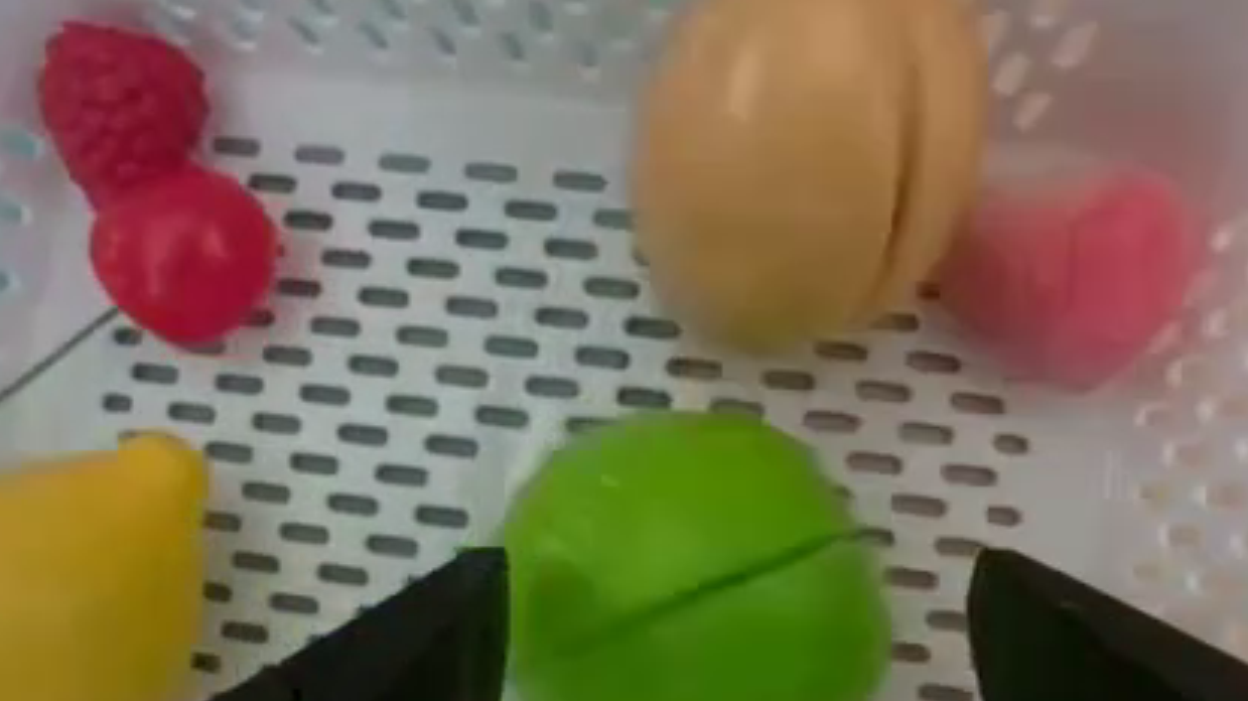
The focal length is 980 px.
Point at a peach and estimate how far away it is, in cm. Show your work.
Pixel: (808, 134)
Edges: (636, 137), (983, 137)
Size in the image = 983 - 636 = 347 px
True size ≈ 4.3 cm
Distance = focal length × true size / size in the image = 980 × 4.3 / 347 = 12.1 cm
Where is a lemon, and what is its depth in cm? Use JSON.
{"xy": [1, 614], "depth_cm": 12.0}
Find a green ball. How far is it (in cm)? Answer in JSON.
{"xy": [690, 611], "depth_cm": 10.7}
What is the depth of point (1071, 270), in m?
0.126
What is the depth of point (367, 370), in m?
0.156
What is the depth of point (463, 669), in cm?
8.7
